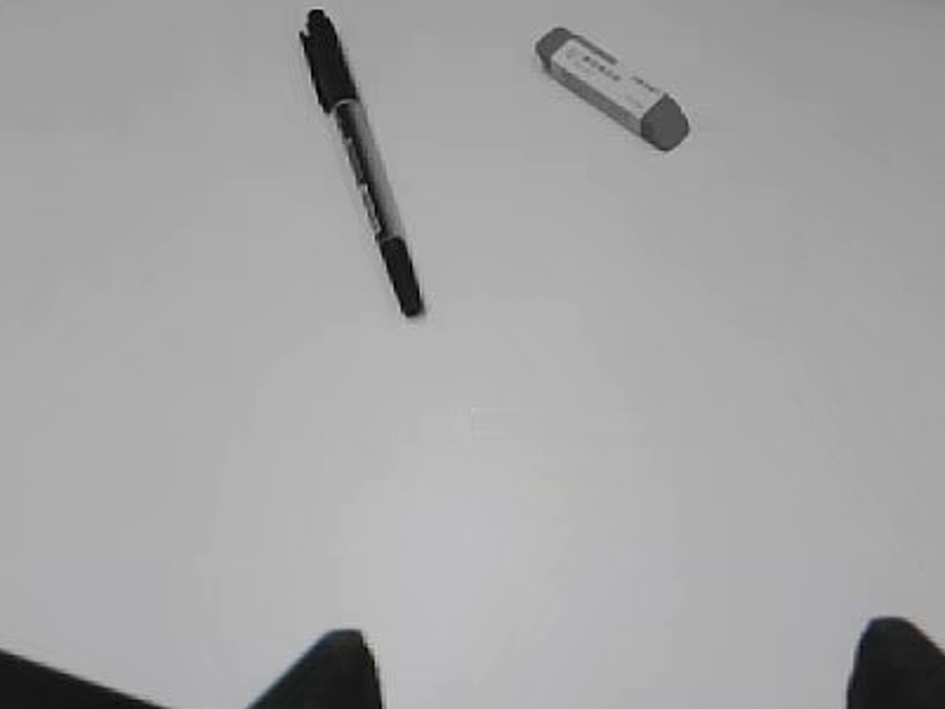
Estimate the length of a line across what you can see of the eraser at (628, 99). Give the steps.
Actual size ≈ 6.7 cm
Endpoints: (540, 38), (684, 137)
Size in the image = √((684 - 540)² + (137 - 38)²) = 175 px
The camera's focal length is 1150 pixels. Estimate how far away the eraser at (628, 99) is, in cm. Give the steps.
Distance from the camera = focal length · actual size / size in the image = 1150 · 6.7 / 175 = 44.0 cm
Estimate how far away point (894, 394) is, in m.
0.38
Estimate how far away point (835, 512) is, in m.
0.36
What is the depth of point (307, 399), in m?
0.38
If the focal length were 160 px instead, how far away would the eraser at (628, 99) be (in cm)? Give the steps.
Distance from the camera = focal length · actual size / size in the image = 160 · 6.7 / 175 = 6.1 cm
